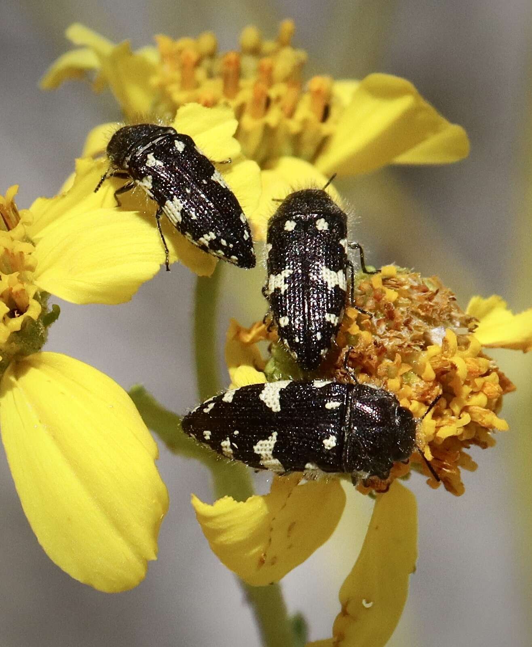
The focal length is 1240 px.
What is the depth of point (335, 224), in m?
0.052
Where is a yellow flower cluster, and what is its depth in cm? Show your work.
Location: (271, 102)
Edges: (61, 56), (468, 147)
Size in the image = sqrt((468 - 61)^2 + (147 - 56)^2) = 417 px
Actual size ≈ 2.1 cm
Distance = focal length * actual size / size in the image = 1240 * 2.1 / 417 = 6.2 cm
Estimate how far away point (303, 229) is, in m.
0.051
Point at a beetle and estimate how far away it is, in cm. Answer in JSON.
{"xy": [308, 428], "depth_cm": 4.7}
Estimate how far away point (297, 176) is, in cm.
6.0
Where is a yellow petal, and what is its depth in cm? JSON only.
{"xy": [119, 244], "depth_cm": 4.9}
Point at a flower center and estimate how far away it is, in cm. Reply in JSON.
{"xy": [252, 90], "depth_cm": 6.2}
